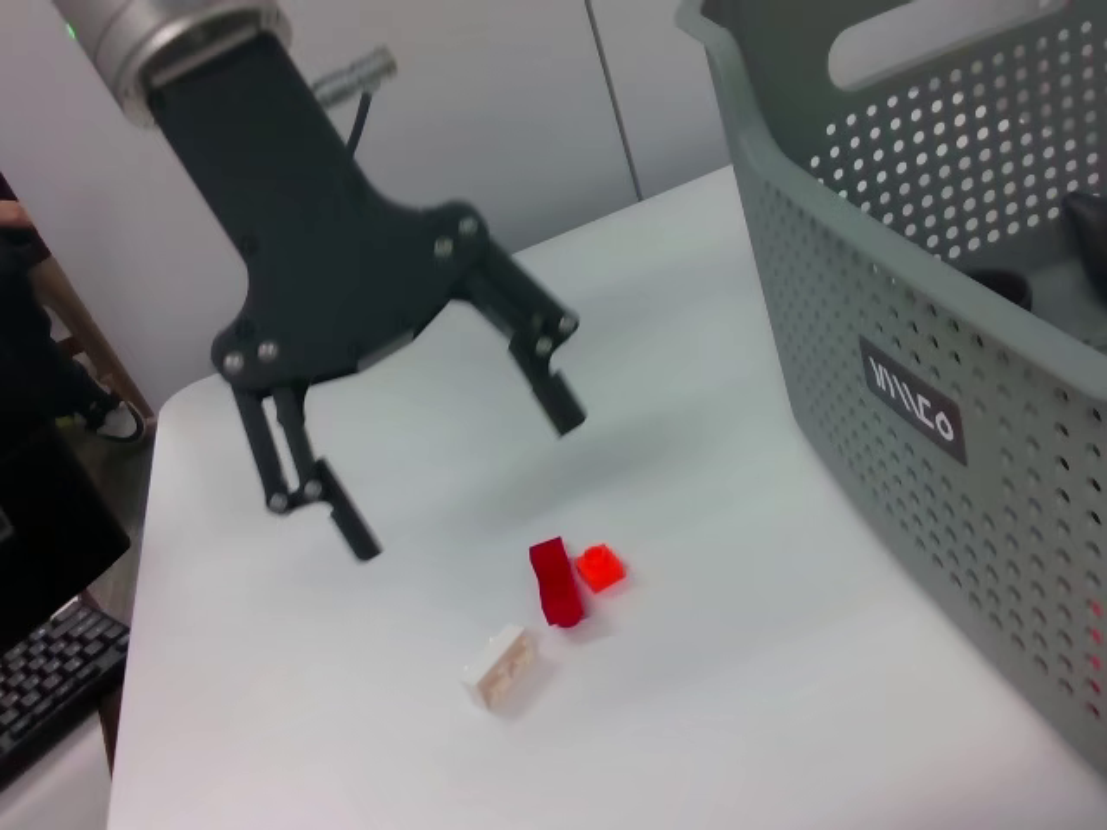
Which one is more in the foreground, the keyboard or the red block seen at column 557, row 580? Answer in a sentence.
Comparing how far the keyboard and the red block seen at column 557, row 580 are from the camera, the nearer is the red block.
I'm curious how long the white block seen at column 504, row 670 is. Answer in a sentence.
Along its longest axis, the white block seen at column 504, row 670 measures 3.4 centimetres.
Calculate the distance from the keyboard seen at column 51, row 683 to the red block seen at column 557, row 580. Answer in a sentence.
Taking depth into account, the keyboard and the red block seen at column 557, row 580 are 57.0 centimetres apart.
